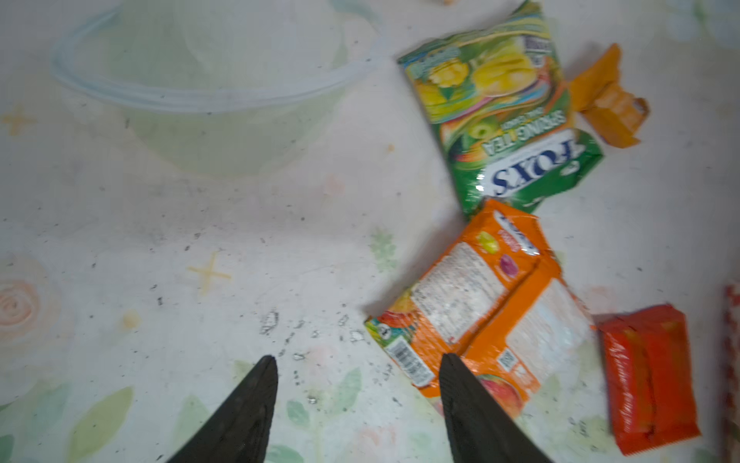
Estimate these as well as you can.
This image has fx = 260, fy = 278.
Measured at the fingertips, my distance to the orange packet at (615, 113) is 30.4 cm.
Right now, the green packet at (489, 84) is 21.9 cm from the gripper tips.
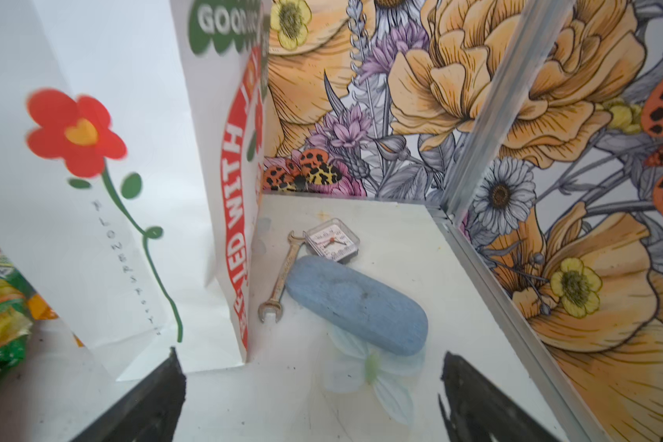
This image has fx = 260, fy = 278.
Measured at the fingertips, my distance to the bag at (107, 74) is 14.1 cm.
